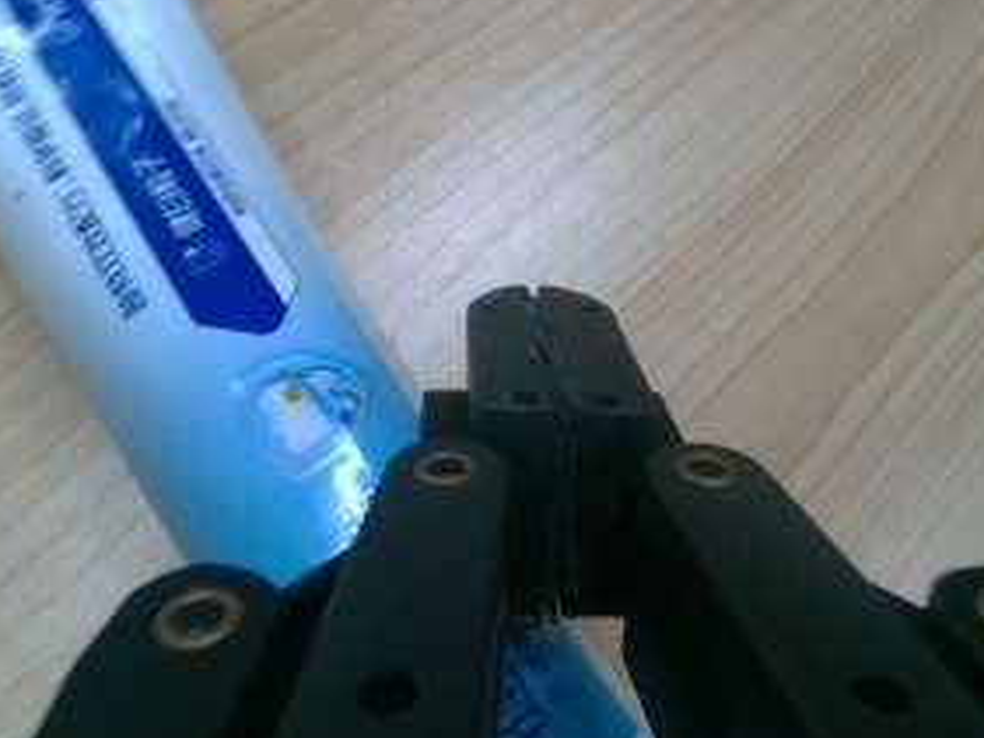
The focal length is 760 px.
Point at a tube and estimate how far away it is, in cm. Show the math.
Location: (117, 222)
Endpoints: (19, 277), (256, 123)
Apparent size = √((256 - 19)² + (277 - 123)²) = 283 px
Real size ≈ 4.0 cm
Depth = focal length × real size / apparent size = 760 × 4.0 / 283 = 10.7 cm
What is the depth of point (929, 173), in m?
0.158
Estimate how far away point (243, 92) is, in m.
0.141
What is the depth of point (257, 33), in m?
0.146
